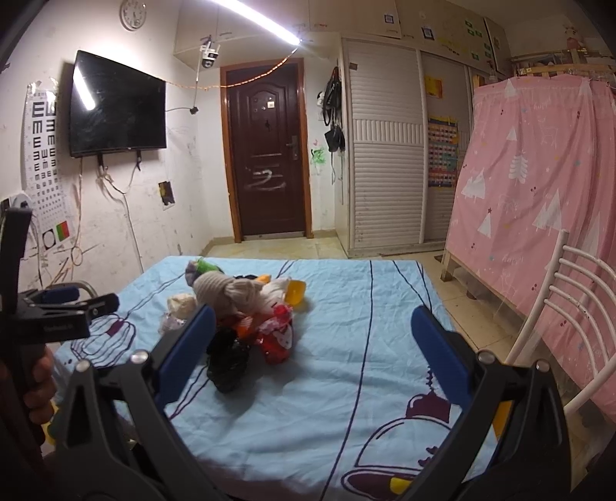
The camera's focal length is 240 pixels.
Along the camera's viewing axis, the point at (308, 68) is 201.6cm out.
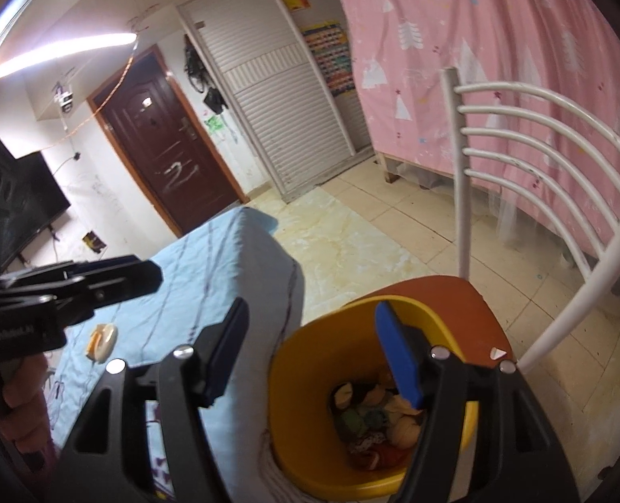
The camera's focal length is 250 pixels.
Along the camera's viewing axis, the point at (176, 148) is 206.3cm out.
